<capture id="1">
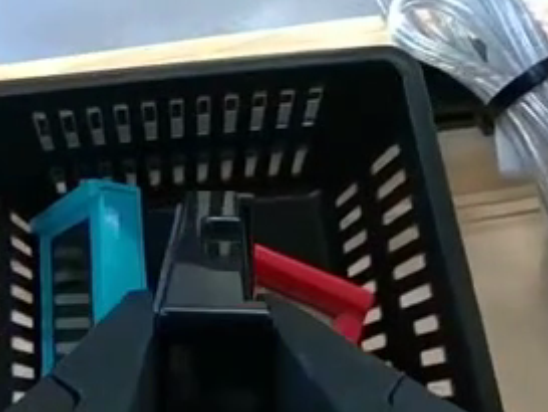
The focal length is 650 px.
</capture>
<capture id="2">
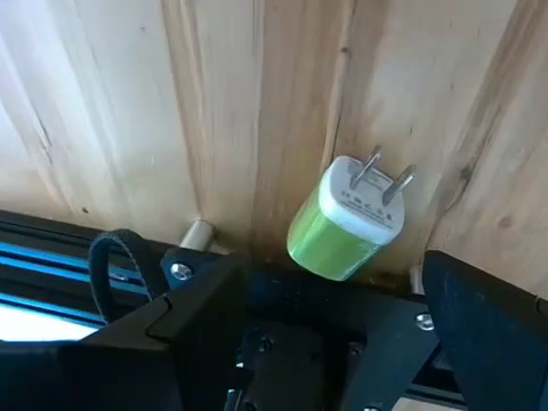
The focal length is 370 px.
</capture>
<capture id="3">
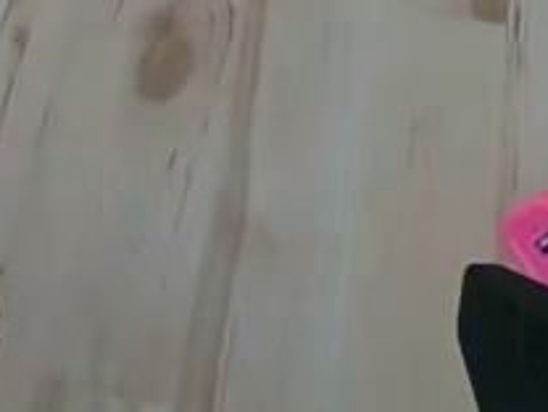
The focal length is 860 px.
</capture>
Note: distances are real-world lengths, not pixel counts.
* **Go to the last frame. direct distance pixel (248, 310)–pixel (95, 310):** 4 centimeters
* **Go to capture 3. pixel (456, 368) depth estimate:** 26 centimeters
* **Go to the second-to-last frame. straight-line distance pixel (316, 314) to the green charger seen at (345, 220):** 7 centimeters
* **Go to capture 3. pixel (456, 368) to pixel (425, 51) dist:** 10 centimeters
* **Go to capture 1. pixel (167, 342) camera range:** 9 centimeters
